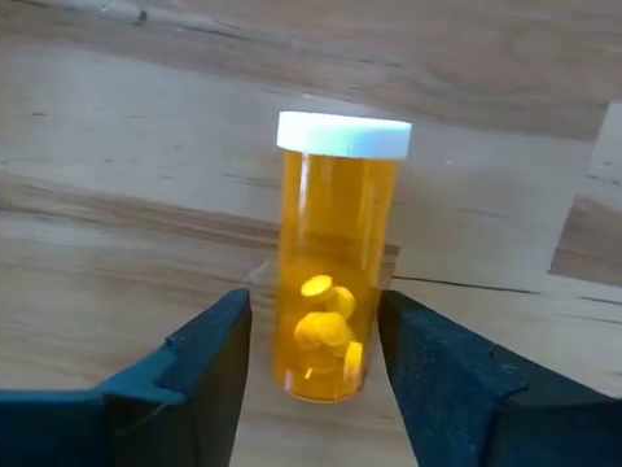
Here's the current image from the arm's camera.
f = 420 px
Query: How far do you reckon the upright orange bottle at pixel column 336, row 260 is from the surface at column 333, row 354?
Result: 2.4 cm
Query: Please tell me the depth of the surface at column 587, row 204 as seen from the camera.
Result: 11.6 cm
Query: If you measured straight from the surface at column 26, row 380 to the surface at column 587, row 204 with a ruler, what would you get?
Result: 17.3 cm
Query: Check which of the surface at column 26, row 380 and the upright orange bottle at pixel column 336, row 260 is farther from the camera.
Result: The surface at column 26, row 380
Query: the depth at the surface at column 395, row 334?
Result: 9.3 cm
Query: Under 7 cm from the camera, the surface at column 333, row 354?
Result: No
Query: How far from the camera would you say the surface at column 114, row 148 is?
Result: 11.0 cm
